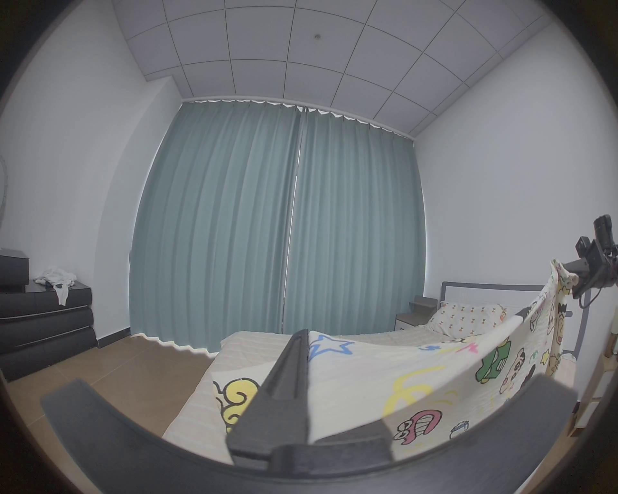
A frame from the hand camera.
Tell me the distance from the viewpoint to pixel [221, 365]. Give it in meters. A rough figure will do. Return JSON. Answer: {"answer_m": 0.7}
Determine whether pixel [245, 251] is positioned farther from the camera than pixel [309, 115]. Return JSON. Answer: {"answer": false}
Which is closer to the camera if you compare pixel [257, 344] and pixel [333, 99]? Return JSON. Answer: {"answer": "pixel [257, 344]"}
